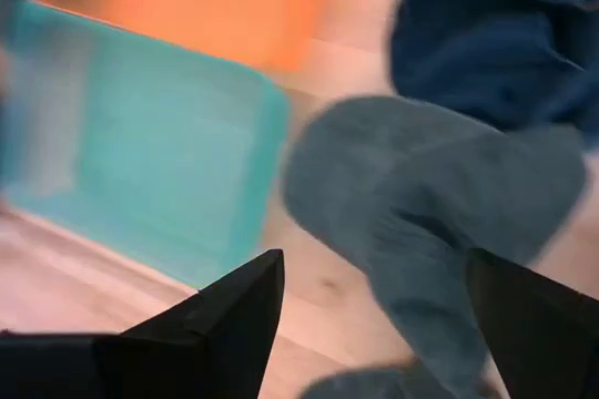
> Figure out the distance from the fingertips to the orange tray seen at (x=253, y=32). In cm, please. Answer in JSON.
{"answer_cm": 28.6}
